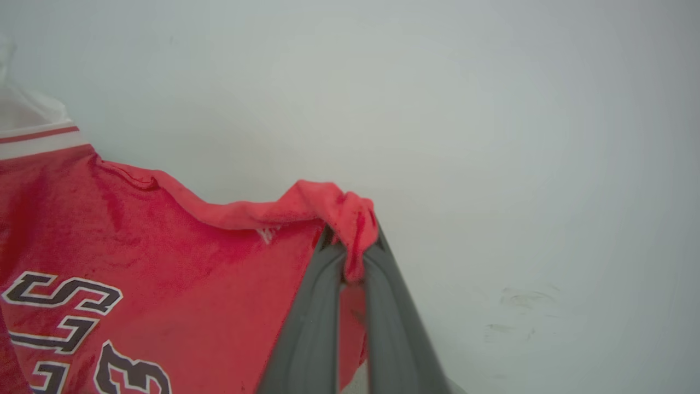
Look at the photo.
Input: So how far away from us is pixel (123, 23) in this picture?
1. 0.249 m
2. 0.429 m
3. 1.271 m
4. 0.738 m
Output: 2
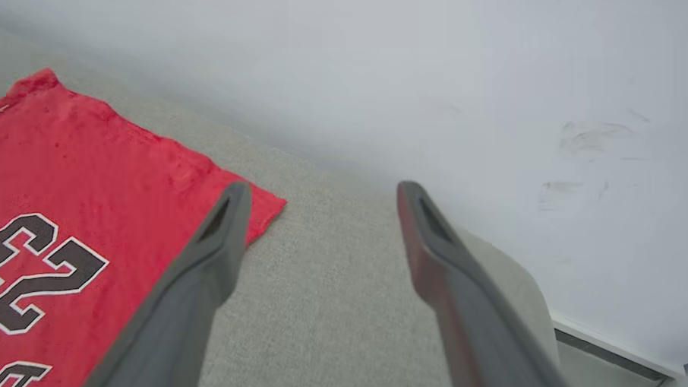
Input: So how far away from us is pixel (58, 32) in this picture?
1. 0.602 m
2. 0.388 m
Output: 1
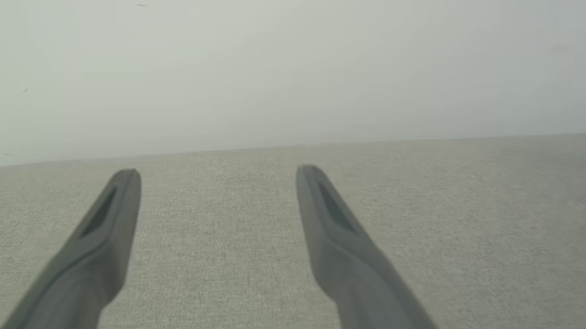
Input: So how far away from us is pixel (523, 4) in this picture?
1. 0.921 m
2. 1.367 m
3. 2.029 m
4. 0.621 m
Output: 4
